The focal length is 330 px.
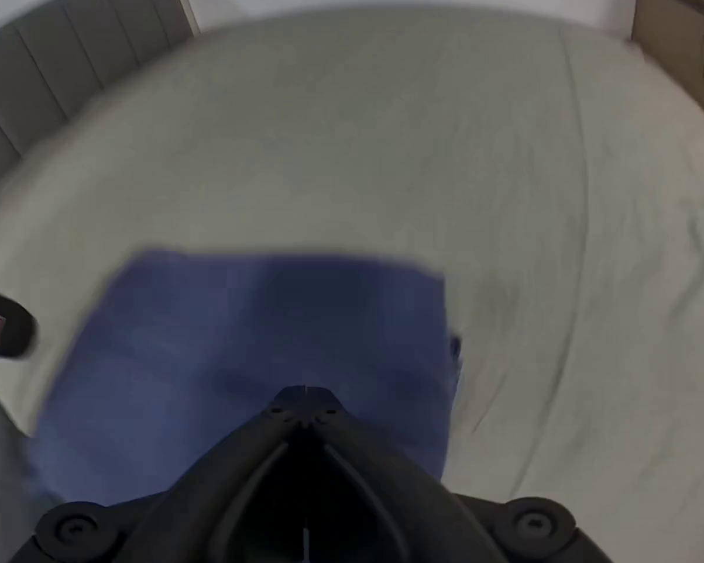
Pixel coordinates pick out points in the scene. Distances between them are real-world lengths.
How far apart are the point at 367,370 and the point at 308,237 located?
112 mm

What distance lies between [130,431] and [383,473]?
0.169 meters

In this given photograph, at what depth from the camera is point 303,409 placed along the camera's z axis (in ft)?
0.307

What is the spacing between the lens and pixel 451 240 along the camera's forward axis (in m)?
0.229

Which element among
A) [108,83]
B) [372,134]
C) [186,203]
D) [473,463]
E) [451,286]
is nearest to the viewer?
[473,463]

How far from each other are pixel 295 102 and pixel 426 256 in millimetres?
281

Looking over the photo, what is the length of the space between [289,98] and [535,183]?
0.311 meters

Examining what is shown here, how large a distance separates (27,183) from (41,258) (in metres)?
0.308

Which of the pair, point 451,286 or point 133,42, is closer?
point 451,286

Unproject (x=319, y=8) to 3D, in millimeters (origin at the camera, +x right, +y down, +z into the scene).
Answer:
(-65, -798, 755)

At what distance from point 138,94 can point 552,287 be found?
30.05 inches

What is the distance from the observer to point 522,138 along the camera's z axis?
29.0 cm

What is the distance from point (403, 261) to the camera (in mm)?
220

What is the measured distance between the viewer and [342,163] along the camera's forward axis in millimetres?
288

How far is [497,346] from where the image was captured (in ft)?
0.601

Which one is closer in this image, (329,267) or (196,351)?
(196,351)

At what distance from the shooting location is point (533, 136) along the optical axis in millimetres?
291

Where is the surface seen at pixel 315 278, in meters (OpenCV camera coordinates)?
(-0.023, -0.002, 0.215)

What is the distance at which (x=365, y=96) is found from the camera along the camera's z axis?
0.361m

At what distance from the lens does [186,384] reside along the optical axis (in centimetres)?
17.4

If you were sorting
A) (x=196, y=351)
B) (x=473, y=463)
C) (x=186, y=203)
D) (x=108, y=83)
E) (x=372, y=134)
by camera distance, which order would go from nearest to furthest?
(x=473, y=463) → (x=196, y=351) → (x=186, y=203) → (x=372, y=134) → (x=108, y=83)

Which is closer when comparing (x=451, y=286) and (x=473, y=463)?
(x=473, y=463)

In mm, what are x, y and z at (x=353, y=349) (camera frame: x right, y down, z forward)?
(1, 38, 182)
